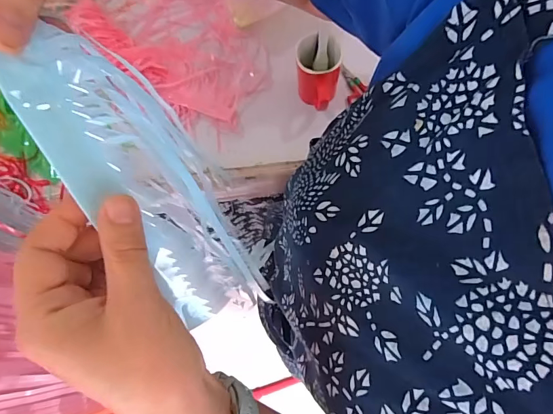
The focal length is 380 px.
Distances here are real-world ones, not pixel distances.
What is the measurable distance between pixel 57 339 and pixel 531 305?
20.1 cm

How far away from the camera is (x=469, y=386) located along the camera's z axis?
173mm

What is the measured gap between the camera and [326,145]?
11.03 inches

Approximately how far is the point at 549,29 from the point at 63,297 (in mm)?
237

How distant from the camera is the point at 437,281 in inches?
7.40

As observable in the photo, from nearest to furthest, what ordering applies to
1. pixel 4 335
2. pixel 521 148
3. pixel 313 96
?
1. pixel 521 148
2. pixel 4 335
3. pixel 313 96

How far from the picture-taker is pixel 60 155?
0.187 metres

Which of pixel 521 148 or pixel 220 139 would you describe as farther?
pixel 220 139

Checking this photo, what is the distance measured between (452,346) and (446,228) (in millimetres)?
59

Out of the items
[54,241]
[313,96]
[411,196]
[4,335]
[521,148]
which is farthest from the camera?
[313,96]

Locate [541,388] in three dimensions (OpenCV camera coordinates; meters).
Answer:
(0.108, 0.074, 0.146)

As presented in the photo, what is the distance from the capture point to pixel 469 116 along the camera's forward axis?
0.184m

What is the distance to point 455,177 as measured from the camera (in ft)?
0.627

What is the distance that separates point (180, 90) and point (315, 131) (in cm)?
24.9

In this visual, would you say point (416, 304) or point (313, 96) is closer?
point (416, 304)

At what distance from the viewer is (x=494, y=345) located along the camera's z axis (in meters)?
0.163

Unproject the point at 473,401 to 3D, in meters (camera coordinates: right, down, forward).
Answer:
(0.094, 0.092, 0.171)

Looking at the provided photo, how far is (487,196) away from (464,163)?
2.0cm

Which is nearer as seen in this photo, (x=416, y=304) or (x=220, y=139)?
(x=416, y=304)

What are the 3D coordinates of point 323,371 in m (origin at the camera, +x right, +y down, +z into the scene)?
(0.033, 0.113, 0.252)

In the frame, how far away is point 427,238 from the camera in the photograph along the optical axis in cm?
20.0

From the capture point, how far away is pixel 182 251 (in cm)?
22.0

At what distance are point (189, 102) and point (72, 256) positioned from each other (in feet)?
1.773
